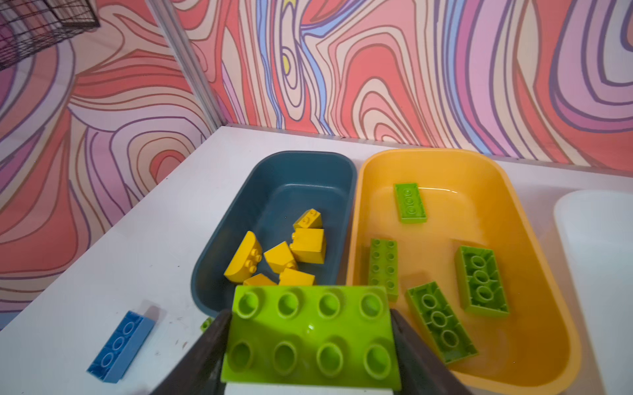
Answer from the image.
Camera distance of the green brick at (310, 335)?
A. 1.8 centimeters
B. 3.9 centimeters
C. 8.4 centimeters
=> C. 8.4 centimeters
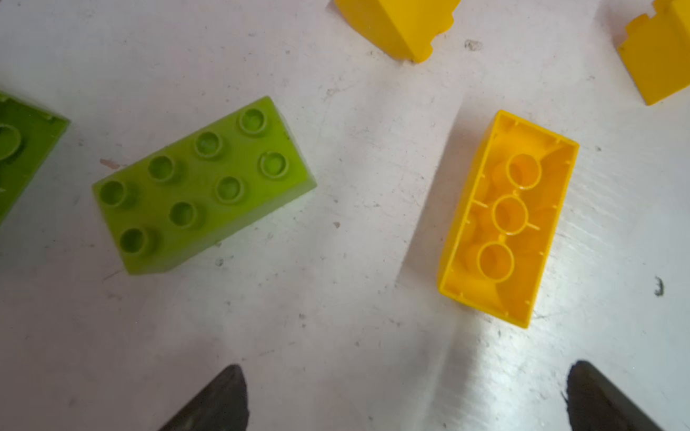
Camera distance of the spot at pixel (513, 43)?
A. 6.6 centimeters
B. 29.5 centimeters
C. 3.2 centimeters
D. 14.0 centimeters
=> D. 14.0 centimeters
